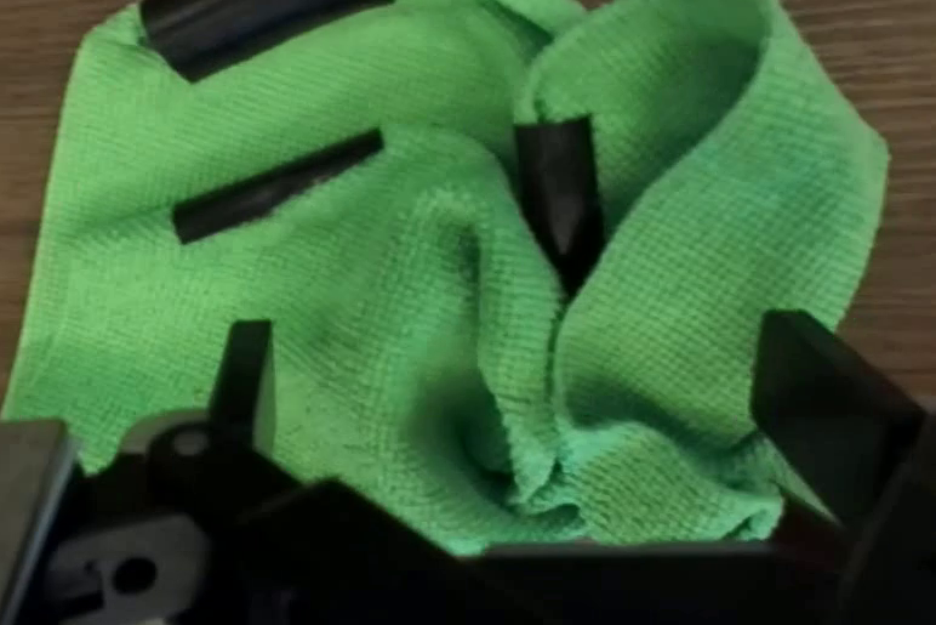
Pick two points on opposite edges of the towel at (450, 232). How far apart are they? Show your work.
Real size ≈ 18.3 cm
Edge pixels: (53, 154), (845, 310)
Size in pixels = √((845 − 53)² + (310 − 154)²) = 807 px
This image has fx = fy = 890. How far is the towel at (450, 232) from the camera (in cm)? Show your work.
Distance from the camera = focal length × real size ÷ size in pixels = 890 × 18.3 ÷ 807 = 20.2 cm
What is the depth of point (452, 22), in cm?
20.4
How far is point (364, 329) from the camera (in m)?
0.214
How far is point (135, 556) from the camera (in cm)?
11.1
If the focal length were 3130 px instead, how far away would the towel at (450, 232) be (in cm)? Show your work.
Distance from the camera = focal length × real size ÷ size in pixels = 3130 × 18.3 ÷ 807 = 71.0 cm
